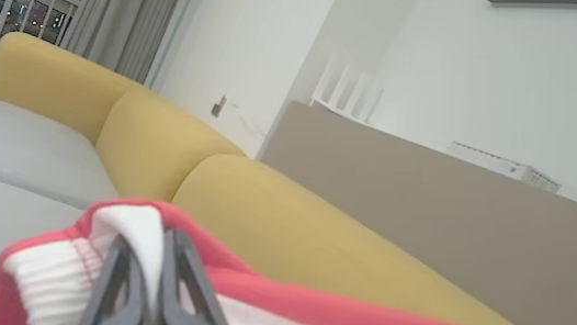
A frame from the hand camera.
From where the picture was taken, the point at (437, 59) is about 177 cm away.
From where the picture was taken, the point at (524, 170) is about 122 cm away.
From where the picture was taken, the point at (113, 12) is about 348 cm away.
